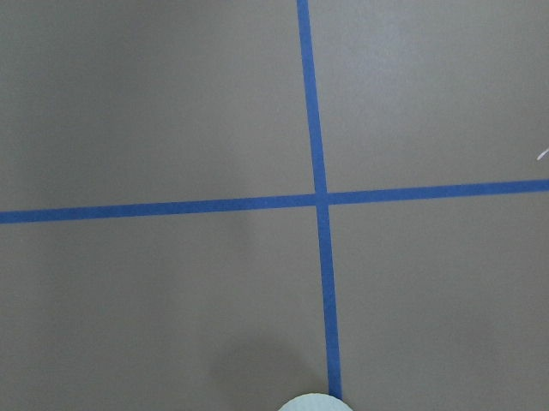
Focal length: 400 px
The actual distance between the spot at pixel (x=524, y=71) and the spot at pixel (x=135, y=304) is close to 381 millimetres.
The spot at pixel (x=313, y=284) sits 316 millimetres from the camera.
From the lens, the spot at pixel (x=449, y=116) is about 337 millimetres away.
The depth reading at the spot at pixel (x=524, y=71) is 343 millimetres.
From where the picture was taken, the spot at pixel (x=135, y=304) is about 313 millimetres away.
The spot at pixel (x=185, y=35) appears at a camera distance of 347 millimetres.
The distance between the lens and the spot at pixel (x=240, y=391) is 303 millimetres.
